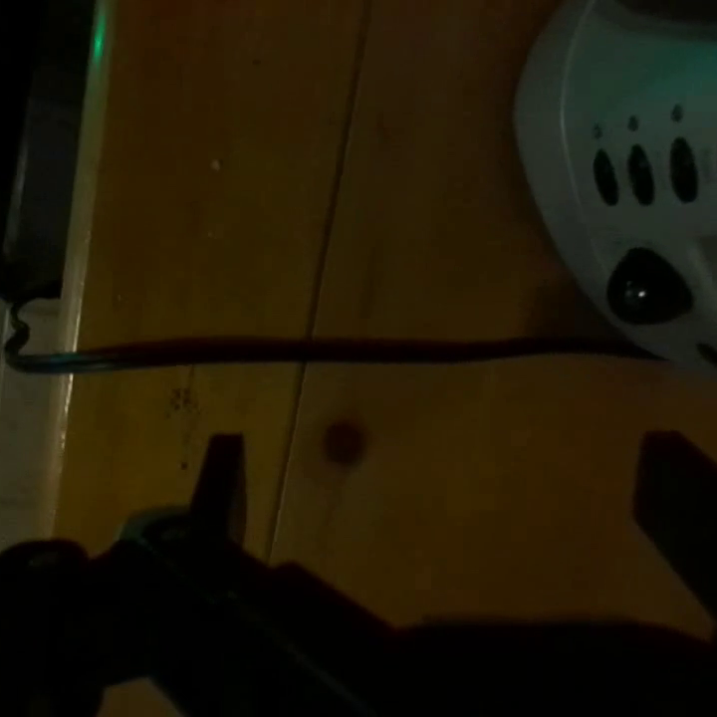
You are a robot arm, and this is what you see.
If an object at the centre and the dark knob were listed from right to left, would the dark knob be listed before or after the centre object?
before
To tow the dark knob closer to the centre of the photo, which side of it should the rope be tied to, left or right?
left
